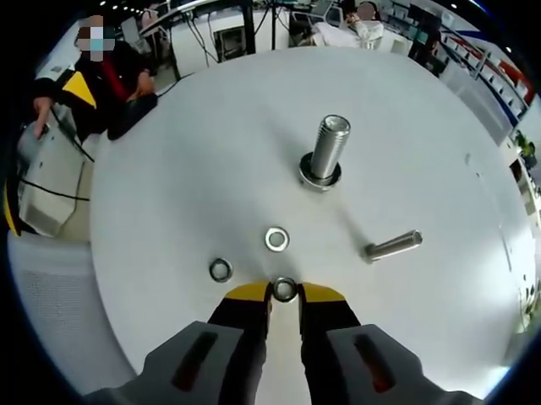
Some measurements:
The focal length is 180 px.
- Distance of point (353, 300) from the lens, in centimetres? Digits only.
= 12
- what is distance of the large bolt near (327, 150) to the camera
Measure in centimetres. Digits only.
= 11
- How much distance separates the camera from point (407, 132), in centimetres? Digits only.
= 19
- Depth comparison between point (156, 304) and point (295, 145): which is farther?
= point (295, 145)
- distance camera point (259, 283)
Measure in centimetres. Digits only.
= 10
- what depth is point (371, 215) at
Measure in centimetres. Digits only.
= 14
